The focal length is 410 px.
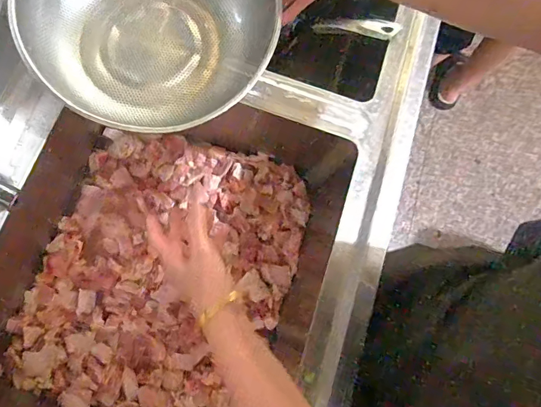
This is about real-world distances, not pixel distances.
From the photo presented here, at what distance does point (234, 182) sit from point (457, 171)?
105.1 centimetres

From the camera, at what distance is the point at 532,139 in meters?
1.606

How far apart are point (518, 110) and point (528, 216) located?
359 mm

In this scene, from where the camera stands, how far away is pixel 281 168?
2.536 feet

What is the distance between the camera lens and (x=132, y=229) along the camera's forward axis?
0.742 m

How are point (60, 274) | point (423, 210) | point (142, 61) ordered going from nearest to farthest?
point (142, 61), point (60, 274), point (423, 210)

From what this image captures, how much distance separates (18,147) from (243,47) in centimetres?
36.0

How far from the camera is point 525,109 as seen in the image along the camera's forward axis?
5.211 ft

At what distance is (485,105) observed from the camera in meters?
1.579

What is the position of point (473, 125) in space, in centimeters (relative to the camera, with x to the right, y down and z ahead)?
(68.1, -27.9, 158.7)

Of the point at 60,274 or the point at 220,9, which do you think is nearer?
the point at 220,9

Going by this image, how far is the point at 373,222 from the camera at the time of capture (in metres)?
0.579

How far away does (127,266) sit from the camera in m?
0.720

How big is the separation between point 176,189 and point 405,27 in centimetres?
45.7

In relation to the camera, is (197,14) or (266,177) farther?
(266,177)

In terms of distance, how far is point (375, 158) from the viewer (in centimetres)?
60.9

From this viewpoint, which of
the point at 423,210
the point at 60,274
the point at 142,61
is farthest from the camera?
the point at 423,210

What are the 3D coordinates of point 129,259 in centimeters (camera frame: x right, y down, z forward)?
(-25.8, 10.3, 72.5)

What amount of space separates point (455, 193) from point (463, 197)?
3.2 cm

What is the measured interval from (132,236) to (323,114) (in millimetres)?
401

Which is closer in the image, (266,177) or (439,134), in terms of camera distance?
(266,177)

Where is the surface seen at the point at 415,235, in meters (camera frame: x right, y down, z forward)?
(0.442, 0.096, 1.449)

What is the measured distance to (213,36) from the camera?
1.935 ft
